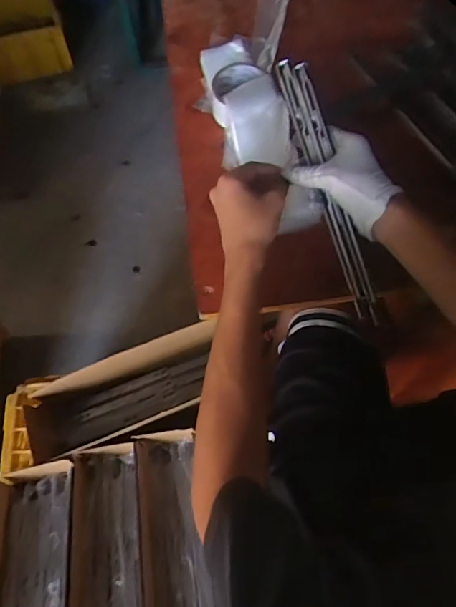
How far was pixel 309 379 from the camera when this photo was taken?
0.592 meters

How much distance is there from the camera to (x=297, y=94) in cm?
50.6

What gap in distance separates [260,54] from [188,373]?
0.500 m

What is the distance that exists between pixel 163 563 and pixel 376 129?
2.123 ft

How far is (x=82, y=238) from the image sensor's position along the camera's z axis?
149.3cm

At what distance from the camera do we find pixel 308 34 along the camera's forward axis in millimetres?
823

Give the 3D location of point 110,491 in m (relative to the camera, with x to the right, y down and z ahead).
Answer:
(-0.168, 0.267, 0.658)

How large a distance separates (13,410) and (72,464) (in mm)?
280

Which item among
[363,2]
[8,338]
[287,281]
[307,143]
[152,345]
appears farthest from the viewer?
[8,338]

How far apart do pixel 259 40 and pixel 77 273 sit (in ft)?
2.869

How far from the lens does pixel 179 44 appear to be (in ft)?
2.564

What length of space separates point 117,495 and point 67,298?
81.6cm

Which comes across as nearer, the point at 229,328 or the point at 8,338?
the point at 229,328

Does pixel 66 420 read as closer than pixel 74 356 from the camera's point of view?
Yes

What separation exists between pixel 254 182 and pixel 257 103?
16.6 centimetres

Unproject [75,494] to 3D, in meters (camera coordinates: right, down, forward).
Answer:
(-0.215, 0.271, 0.655)

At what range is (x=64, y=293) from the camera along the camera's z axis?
4.443 feet

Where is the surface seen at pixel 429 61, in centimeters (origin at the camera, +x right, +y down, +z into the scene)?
(27.9, -33.4, 64.0)

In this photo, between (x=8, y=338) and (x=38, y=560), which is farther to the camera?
(x=8, y=338)

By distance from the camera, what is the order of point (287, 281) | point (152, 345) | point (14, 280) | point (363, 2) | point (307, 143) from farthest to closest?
1. point (14, 280)
2. point (363, 2)
3. point (152, 345)
4. point (287, 281)
5. point (307, 143)

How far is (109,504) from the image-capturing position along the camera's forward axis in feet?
2.135

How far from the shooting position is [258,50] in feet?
2.308

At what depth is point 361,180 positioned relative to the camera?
1.492ft
